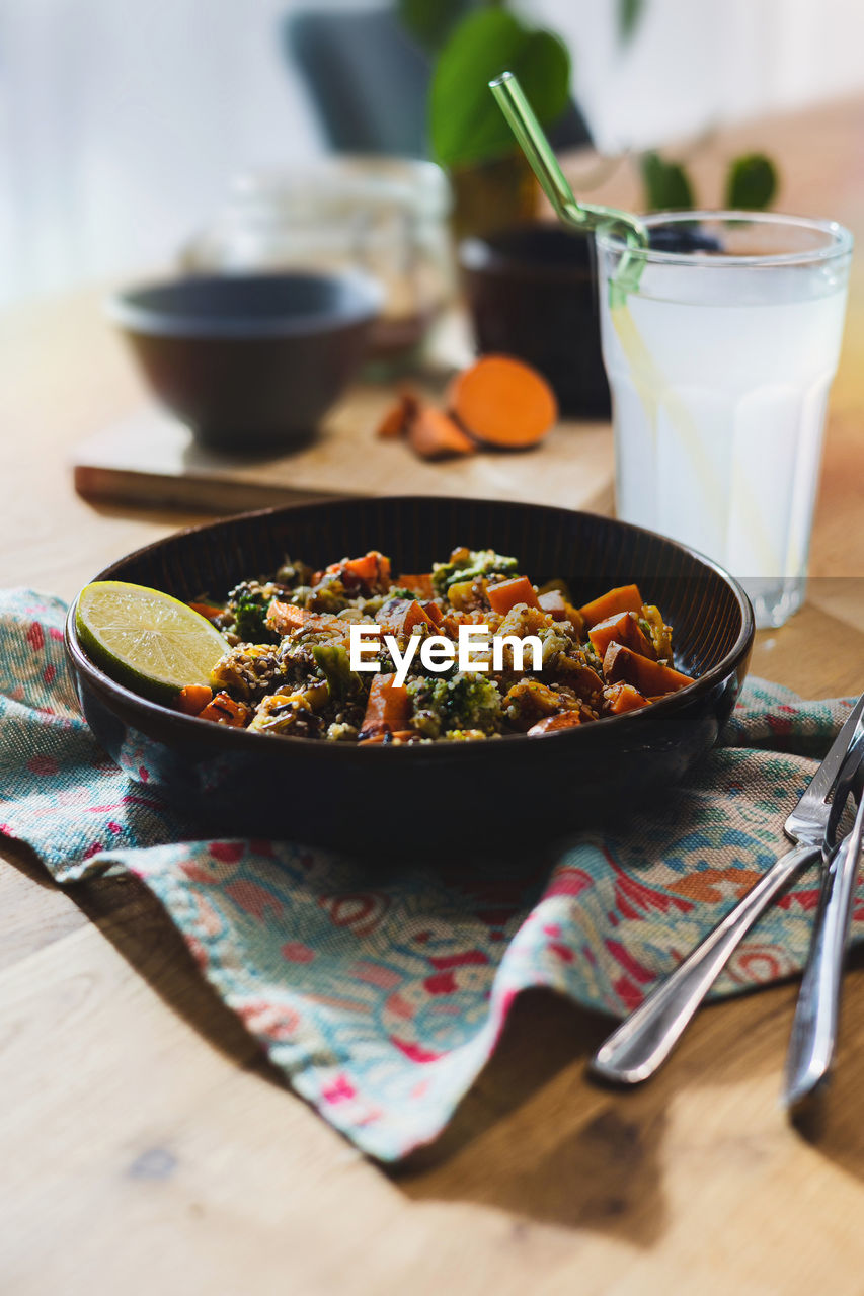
how about the lime wedge, is it farther than 20 cm from the camera
Options: No | Yes
Yes
What's the z-distance of the dark ceramic bowl near (429, 773) from the camera?
Options: 50.4 cm | 24.4 cm | 11.8 cm
50.4 cm
Depth check: is the green glass straw in front of the glass jar from the camera's point of view?
Options: No | Yes
Yes
What depth would a depth sensor at the camera report for the glass of milk?
Options: 68.2 cm | 31.1 cm
68.2 cm
Quick one: depth of the spot at (531, 1107)?
Options: 95.8 cm | 47.5 cm | 23.5 cm
47.5 cm
does the camera sit more than 36 cm from the spot at (26, 530)
Options: No | Yes
Yes
